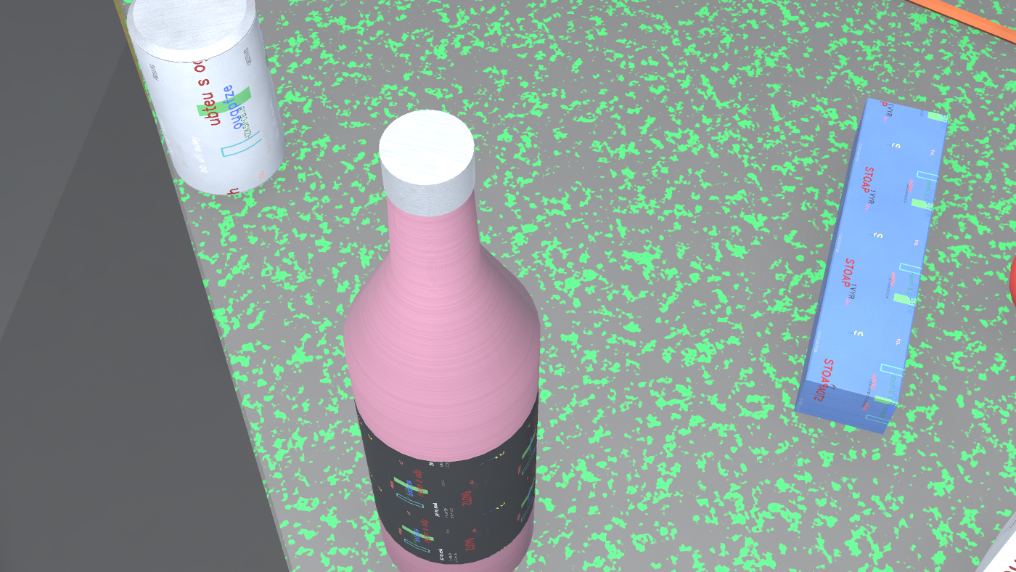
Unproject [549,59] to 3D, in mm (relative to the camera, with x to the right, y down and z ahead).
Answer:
(25, -139, 853)

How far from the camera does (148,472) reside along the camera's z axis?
1590 mm

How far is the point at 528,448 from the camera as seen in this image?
58.0 centimetres

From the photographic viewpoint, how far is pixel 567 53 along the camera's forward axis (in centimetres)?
85.5

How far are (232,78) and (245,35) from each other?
0.080ft

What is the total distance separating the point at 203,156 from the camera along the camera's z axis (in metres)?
0.762

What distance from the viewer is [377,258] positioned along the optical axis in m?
0.775

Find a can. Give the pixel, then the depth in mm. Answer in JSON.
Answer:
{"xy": [210, 90], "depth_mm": 717}

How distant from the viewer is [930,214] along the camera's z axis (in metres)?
0.746

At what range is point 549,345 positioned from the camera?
29.30 inches

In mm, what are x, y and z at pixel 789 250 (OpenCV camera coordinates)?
(158, -20, 777)

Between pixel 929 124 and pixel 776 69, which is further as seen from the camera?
pixel 776 69

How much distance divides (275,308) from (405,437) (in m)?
0.247

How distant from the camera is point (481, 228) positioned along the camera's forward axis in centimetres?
78.5

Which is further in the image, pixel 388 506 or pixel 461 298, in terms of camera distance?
pixel 388 506

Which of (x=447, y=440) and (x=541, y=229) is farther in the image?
(x=541, y=229)

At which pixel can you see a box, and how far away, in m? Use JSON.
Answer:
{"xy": [874, 268], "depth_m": 0.727}

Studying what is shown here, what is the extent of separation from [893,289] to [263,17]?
1.384 feet

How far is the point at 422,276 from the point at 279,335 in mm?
293
